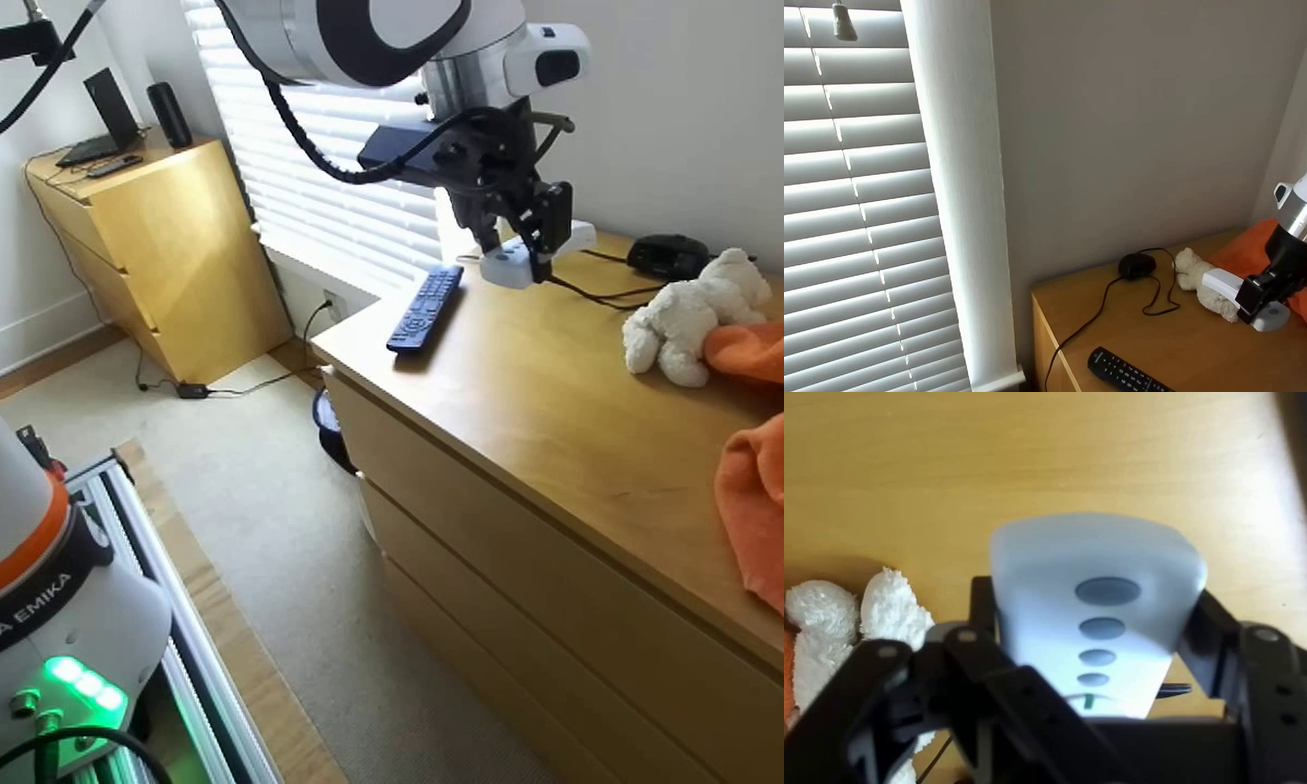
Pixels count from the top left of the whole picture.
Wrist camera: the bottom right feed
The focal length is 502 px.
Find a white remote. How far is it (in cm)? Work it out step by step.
Location: (1097, 607)
Edge pixels: (999, 611), (1187, 618)
Span in pixels = √((1187 - 999)² + (618 - 611)²) = 188 px
Physical span ≈ 5.5 cm
Distance = focal length · physical span / span in pixels = 502 · 5.5 / 188 = 14.7 cm
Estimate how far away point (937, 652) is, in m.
0.12
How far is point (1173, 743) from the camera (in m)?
0.09
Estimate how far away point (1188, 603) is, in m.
0.14
